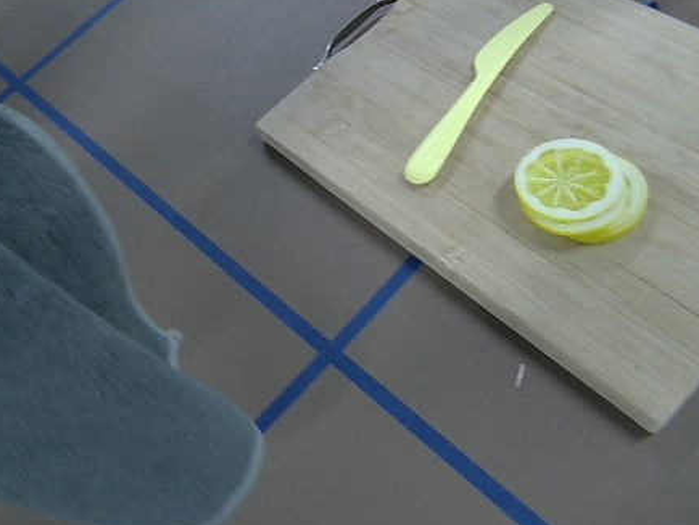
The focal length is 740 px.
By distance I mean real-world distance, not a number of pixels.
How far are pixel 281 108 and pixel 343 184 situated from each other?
0.291 ft

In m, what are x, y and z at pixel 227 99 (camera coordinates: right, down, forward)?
(-0.095, -0.128, 0.580)

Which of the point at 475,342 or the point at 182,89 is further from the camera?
the point at 182,89

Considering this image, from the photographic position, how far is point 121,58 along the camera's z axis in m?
0.629

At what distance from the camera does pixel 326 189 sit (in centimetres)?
51.7

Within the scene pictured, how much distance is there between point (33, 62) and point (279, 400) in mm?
412

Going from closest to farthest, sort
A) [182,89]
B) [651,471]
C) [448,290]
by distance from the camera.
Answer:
[651,471]
[448,290]
[182,89]

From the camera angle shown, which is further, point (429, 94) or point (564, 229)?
point (429, 94)

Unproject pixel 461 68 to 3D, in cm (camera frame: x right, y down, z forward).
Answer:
(7.8, -13.5, 52.8)

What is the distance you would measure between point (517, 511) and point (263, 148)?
0.304 meters

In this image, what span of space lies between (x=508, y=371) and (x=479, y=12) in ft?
0.899

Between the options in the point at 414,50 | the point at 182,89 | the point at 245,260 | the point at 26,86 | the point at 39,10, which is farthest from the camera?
the point at 39,10

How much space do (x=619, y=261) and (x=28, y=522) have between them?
1.251 feet

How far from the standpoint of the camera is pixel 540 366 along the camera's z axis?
1.399 feet

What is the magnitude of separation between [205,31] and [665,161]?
1.233 ft

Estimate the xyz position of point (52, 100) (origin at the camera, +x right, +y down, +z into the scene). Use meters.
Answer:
(-0.253, -0.138, 0.621)

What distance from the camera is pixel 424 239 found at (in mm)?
465

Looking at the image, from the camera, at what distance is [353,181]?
49.8cm

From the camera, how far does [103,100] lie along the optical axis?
0.608 meters

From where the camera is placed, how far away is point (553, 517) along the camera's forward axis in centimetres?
38.5

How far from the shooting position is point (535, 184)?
0.446 metres

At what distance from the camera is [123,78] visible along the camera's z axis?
61.7cm

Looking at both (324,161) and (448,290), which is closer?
(448,290)
